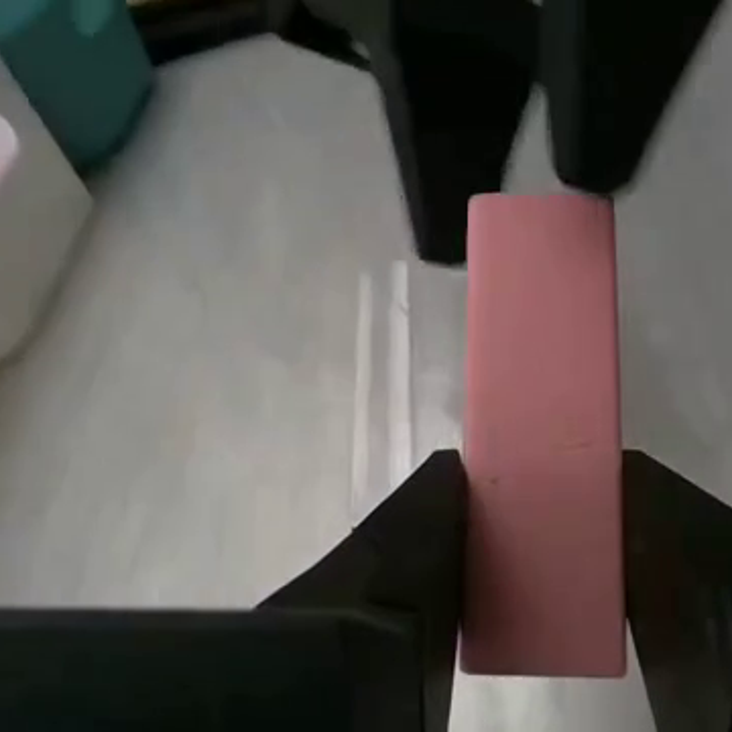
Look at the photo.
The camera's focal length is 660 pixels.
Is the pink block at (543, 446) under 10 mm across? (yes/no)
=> no
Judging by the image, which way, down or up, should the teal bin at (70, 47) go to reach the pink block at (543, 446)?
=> down
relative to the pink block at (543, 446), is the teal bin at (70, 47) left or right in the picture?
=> left
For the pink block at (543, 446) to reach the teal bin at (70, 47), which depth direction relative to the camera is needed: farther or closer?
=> farther
